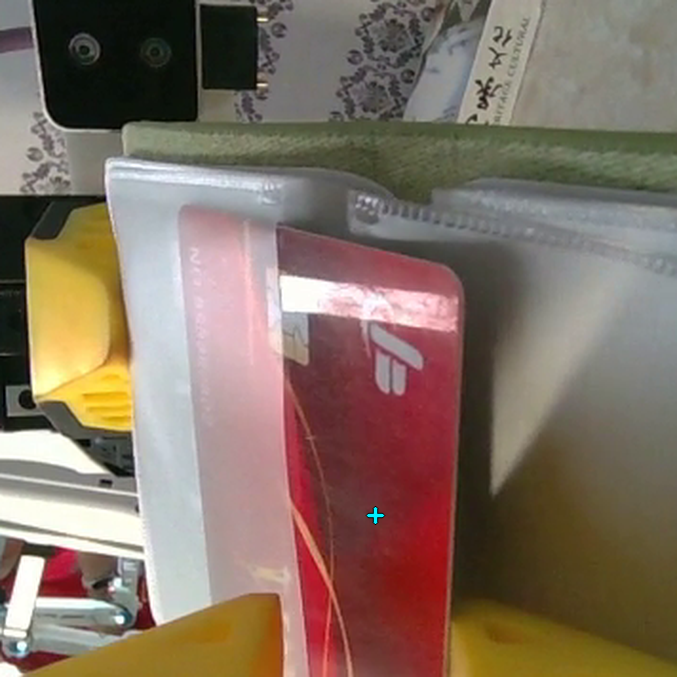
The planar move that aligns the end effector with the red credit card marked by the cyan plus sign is 0.002 meters to the right and 0.020 meters up.
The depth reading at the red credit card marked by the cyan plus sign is 0.082 meters.
